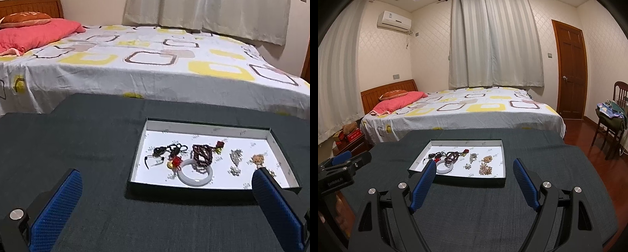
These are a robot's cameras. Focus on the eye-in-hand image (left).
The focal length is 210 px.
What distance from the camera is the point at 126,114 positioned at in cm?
59.6

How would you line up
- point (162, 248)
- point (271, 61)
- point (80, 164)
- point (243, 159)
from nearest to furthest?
point (162, 248) < point (80, 164) < point (243, 159) < point (271, 61)

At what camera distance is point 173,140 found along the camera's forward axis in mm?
483

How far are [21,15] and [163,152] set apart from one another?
1427 millimetres

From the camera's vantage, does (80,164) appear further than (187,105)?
No

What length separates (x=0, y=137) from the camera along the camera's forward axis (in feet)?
1.43

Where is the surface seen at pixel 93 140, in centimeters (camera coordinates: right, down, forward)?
(-14.3, 3.4, 46.7)

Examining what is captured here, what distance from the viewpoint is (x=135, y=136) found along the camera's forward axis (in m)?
0.49

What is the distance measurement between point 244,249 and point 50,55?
107.5 cm

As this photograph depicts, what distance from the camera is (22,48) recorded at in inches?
37.72

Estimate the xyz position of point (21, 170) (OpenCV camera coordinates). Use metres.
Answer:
(-0.279, 0.096, 0.357)

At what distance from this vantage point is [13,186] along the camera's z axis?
1.052 feet

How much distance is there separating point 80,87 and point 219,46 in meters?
0.96

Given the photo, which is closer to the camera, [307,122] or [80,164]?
[80,164]

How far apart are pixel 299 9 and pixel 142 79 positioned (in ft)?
6.75

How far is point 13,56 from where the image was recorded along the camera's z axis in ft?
2.91

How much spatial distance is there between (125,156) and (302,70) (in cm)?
237.9

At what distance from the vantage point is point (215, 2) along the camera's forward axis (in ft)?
5.38

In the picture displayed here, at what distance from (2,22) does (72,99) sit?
3.758 ft

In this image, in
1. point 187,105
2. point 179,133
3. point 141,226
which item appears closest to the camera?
point 141,226

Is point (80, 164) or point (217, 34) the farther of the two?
point (217, 34)

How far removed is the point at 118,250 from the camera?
25.4 centimetres

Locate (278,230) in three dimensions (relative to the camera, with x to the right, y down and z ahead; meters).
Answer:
(0.054, 0.048, 0.072)
